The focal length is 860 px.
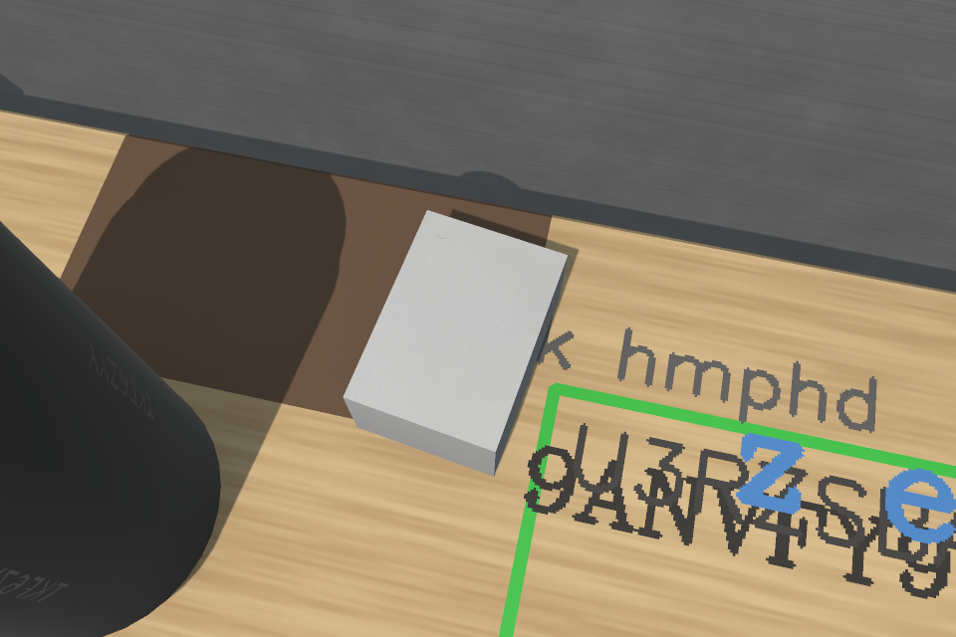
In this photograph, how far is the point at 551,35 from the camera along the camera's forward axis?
55.4 centimetres

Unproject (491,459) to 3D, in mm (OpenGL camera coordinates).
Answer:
(3, -35, -216)

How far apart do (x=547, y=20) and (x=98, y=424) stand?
0.455 m

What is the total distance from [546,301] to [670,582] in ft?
0.260

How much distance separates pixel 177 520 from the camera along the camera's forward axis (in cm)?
19.7

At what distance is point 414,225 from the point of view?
0.263 meters

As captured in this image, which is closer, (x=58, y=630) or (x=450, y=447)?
(x=58, y=630)

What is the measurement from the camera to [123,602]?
195 mm

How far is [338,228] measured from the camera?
0.263m

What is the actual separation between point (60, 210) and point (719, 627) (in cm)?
22.5

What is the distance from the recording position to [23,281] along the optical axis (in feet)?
0.434

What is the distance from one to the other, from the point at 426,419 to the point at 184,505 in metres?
0.059

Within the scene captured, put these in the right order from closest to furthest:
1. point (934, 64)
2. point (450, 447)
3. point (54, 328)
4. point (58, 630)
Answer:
point (54, 328) → point (58, 630) → point (450, 447) → point (934, 64)

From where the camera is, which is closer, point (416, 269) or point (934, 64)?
point (416, 269)

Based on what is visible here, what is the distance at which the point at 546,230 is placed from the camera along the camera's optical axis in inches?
10.33

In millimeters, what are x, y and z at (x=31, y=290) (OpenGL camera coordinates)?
(-70, 4, -134)

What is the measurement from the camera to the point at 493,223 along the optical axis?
26.3cm

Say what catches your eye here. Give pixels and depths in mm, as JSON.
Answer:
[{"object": "block", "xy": [457, 341], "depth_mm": 220}]
